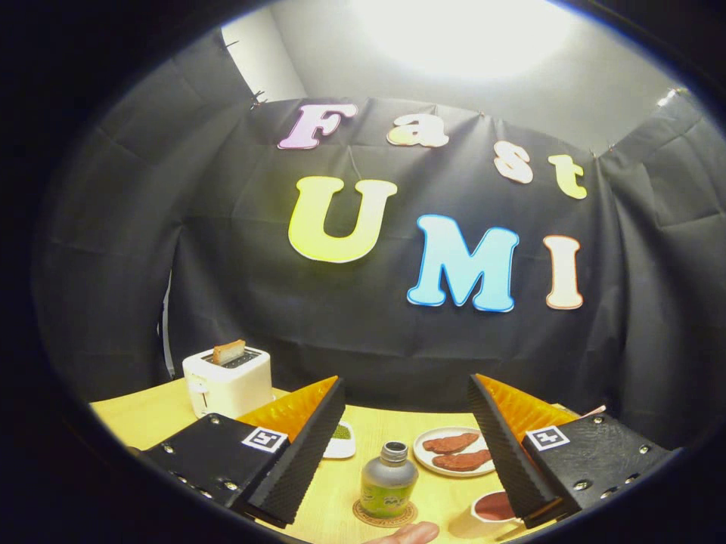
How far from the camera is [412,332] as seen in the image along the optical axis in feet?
2.077

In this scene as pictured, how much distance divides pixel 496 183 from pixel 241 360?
94.9 cm

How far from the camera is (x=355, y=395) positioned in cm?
61.5

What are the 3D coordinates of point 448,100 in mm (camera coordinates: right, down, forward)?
(348, -957, 863)

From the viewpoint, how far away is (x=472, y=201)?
27.60 inches

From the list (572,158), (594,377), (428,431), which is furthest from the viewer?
(572,158)

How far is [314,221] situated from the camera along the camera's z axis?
705 millimetres

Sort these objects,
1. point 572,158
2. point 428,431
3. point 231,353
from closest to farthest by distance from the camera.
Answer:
1. point 428,431
2. point 231,353
3. point 572,158

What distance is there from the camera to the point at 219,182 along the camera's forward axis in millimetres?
776

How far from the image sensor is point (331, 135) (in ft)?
2.611

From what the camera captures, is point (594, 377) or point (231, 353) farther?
point (594, 377)

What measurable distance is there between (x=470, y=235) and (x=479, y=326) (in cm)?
30.8

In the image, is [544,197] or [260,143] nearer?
[544,197]

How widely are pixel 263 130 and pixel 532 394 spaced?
1532 mm

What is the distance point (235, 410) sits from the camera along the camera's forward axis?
330mm

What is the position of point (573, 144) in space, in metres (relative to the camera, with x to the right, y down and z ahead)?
(1.094, -0.850, 0.804)

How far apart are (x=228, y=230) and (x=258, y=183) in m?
0.206

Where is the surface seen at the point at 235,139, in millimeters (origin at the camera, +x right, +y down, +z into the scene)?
(-592, -655, 826)

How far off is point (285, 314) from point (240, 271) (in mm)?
213

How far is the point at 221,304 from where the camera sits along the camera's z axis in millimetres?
699

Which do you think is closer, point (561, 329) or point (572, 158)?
point (561, 329)

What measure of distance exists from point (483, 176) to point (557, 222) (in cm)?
34.5

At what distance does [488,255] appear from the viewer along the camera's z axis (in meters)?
0.661
